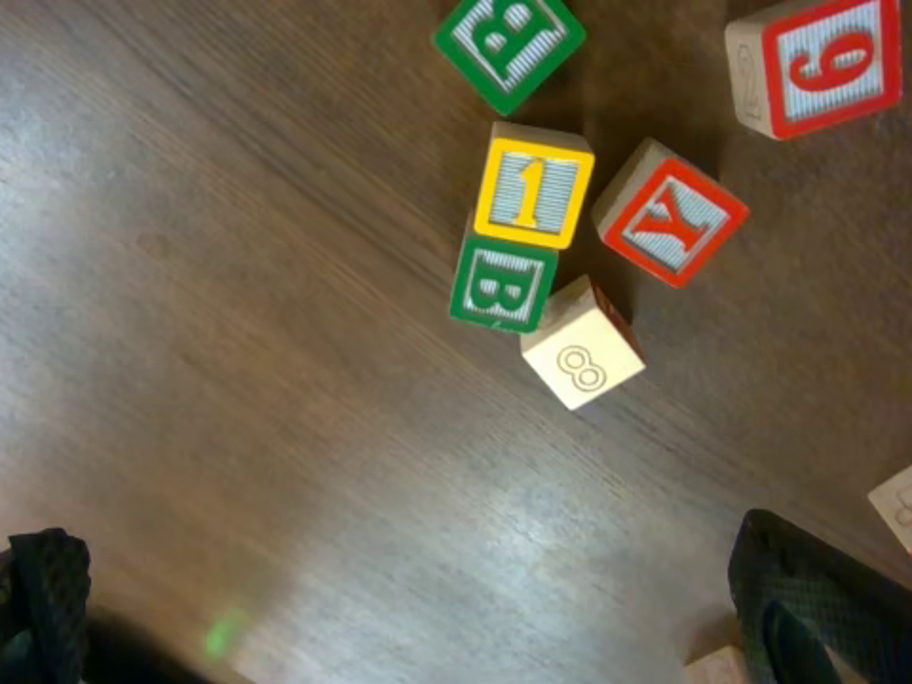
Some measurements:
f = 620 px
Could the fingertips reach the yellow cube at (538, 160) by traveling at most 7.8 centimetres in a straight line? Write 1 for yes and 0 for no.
0
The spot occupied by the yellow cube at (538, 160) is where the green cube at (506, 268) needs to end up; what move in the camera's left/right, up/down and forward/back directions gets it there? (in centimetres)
0.6 centimetres to the right, 2.9 centimetres up, 1.8 centimetres back.
